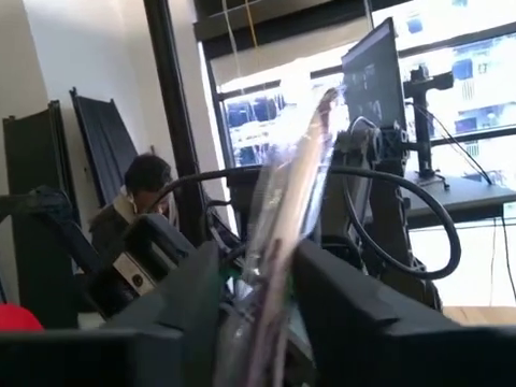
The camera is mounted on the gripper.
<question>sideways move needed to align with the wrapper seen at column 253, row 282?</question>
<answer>left 3 mm</answer>
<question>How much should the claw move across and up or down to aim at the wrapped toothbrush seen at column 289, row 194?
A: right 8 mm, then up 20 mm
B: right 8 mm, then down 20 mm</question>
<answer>A</answer>
